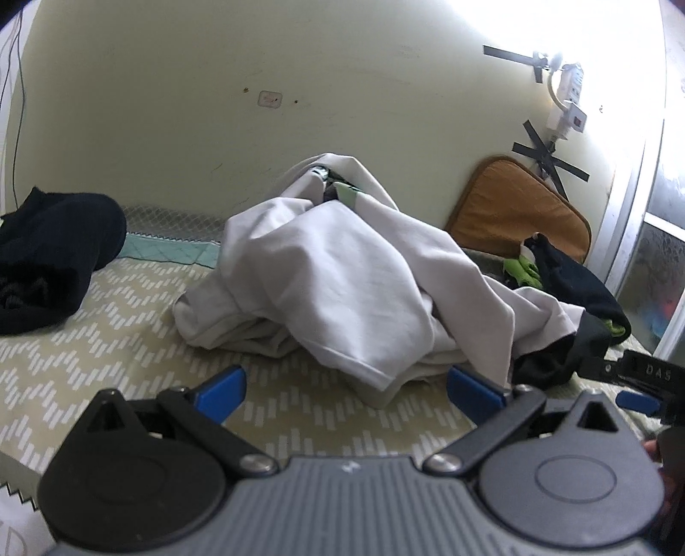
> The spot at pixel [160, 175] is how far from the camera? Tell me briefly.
Somewhere near 0.404 m.
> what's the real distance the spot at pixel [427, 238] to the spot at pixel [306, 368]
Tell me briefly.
I get 0.118 m.
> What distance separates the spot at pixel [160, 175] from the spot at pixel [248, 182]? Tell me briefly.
Around 0.144 m, point to point.
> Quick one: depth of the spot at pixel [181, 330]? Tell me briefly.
About 0.189 m from the camera.
